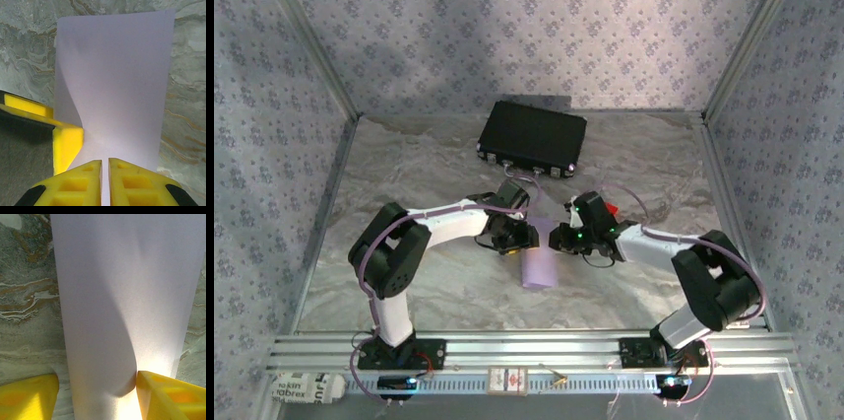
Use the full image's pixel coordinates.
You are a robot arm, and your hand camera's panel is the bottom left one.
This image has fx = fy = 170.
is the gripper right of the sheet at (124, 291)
Nope.

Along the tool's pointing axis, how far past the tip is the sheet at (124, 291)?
Roughly 0.014 metres.

